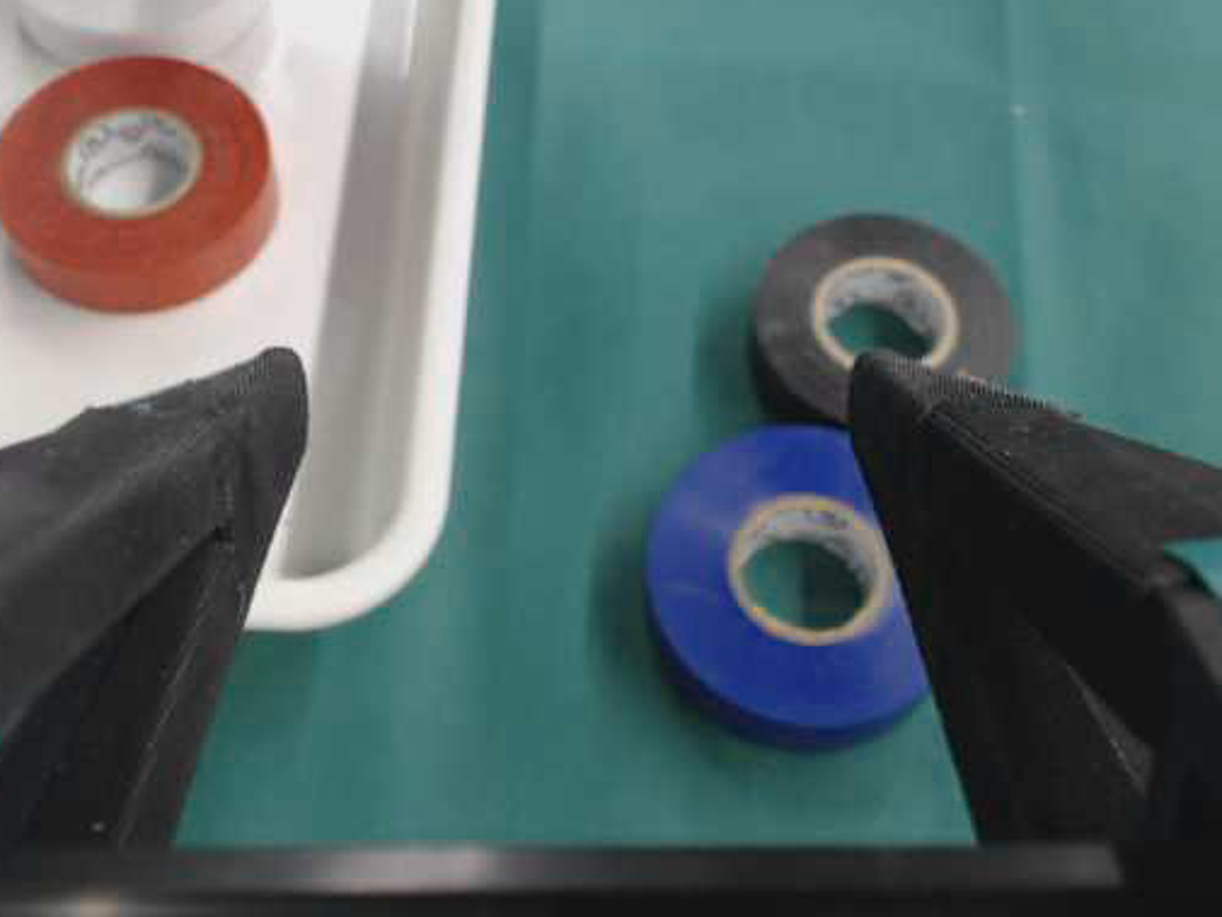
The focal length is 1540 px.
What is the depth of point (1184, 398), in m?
0.41
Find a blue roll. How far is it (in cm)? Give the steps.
Pixel: (785, 685)
Edges: (724, 446), (820, 745)
Apparent size = √((820 - 724)² + (745 - 446)²) = 314 px
True size ≈ 7.4 cm
Distance from the camera = focal length · true size / apparent size = 1540 · 7.4 / 314 = 36.3 cm
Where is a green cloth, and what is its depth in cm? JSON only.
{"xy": [1027, 3], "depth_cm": 48.4}
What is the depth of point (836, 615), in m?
0.37
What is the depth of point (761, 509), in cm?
36.6
